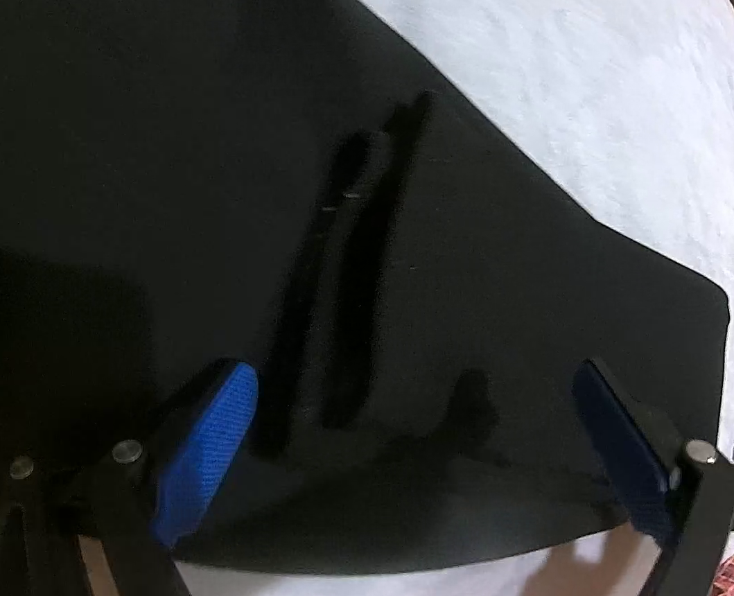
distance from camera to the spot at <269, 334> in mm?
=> 134 mm
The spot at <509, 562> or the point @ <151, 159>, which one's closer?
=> The point @ <151, 159>
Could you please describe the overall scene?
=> Two gripper fingers with blue inner pads enter from the lower corners of the view, above a broad, black, smooth-edged surface. Darker elongated marks or shadows appear near the middle of that surface. A pale, textured material is visible beyond its edges, chiefly at the upper right.
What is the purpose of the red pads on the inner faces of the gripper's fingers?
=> The pads on the gripper's fingers are blue rather than red, and they appear to be there for contact with objects being grasped.
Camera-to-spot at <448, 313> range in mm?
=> 154 mm
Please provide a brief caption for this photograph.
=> Gripper above a dark surface
